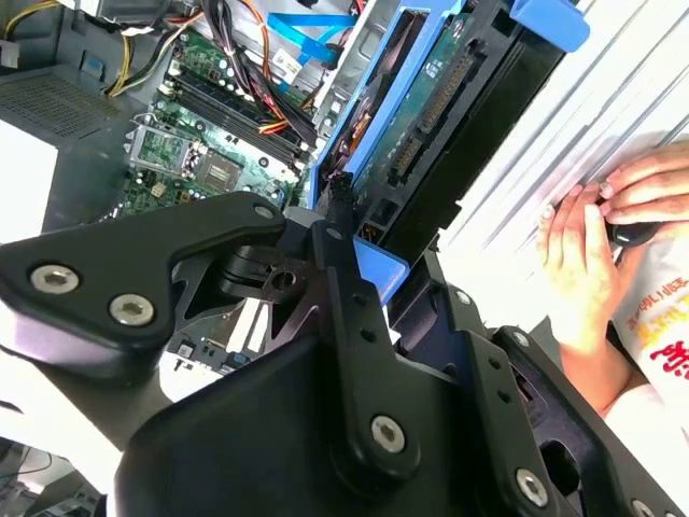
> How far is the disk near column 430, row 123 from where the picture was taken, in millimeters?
Around 117 mm.
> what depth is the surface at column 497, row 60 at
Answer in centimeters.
Around 10.4 cm.
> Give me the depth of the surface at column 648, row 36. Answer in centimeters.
Around 39.4 cm.
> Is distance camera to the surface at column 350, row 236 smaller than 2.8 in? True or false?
False.
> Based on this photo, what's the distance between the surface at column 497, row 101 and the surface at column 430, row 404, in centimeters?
Around 7.7 cm.
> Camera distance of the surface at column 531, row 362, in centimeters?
Around 10.7 cm.
